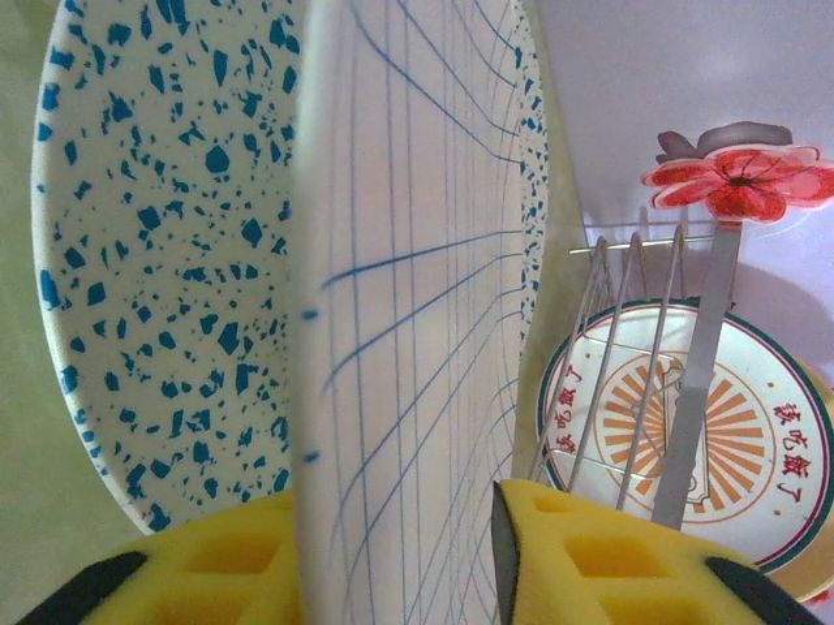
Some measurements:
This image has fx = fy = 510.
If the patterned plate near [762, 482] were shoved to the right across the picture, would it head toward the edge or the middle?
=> The edge
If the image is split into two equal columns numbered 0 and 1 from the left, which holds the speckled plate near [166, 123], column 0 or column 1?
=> Column 0
